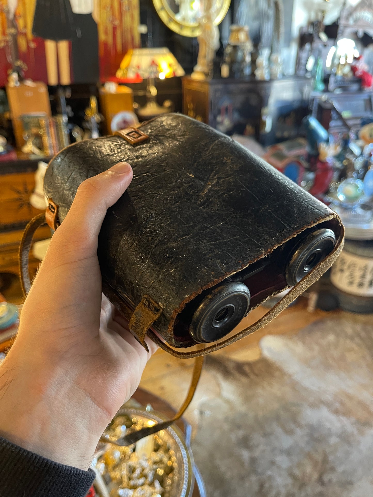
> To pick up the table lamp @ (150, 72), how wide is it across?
Around 0.39 m.
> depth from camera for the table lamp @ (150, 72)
Around 2.83 m.
